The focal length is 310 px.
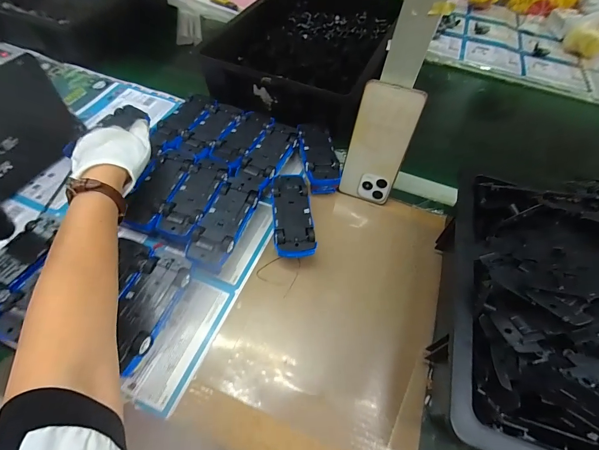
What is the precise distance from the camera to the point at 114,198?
1.058 ft

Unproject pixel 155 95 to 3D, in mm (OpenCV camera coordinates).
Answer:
(-280, -251, 598)

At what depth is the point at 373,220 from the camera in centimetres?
44.8

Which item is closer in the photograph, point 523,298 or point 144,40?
point 523,298

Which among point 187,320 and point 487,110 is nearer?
point 187,320

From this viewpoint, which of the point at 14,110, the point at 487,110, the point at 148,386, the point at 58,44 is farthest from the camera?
the point at 487,110

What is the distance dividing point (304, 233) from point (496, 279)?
0.209m

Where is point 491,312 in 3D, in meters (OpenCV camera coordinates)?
(0.175, 0.079, 0.279)

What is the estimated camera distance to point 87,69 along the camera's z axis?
644mm

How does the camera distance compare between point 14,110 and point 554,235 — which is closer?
point 554,235

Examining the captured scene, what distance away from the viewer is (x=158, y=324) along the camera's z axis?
321mm

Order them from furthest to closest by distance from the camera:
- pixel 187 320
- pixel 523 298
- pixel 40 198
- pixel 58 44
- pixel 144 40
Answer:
pixel 144 40, pixel 58 44, pixel 40 198, pixel 187 320, pixel 523 298

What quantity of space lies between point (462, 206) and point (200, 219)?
12.62 inches

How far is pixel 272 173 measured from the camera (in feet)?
1.480

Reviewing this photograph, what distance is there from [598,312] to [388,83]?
1.005ft

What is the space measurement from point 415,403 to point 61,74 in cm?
83.1

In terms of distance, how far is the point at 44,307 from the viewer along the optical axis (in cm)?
23.0

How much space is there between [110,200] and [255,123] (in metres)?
0.270

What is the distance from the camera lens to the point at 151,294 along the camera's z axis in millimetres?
334

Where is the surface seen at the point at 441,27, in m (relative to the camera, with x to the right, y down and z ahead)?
(0.373, -0.518, 0.811)

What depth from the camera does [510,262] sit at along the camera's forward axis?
0.973 ft

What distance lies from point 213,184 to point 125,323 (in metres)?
0.198

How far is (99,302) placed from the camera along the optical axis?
0.860ft
